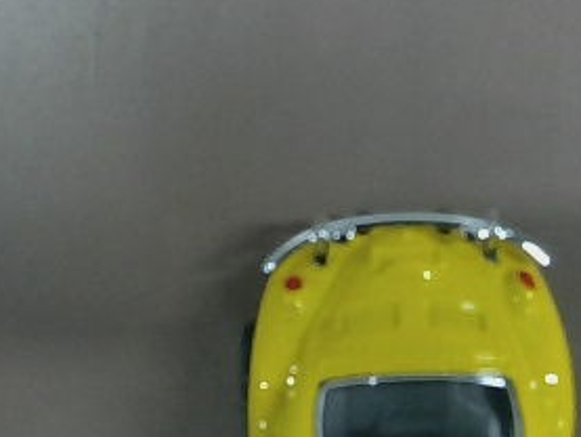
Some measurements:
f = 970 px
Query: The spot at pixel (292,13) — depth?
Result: Maybe 0.149 meters.
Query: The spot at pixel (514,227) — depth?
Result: Maybe 0.150 meters.
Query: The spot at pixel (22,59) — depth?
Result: Maybe 0.155 meters.
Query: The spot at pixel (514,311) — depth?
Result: Maybe 0.134 meters.
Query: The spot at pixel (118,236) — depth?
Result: Maybe 0.158 meters.
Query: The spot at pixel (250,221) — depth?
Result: Maybe 0.155 meters.
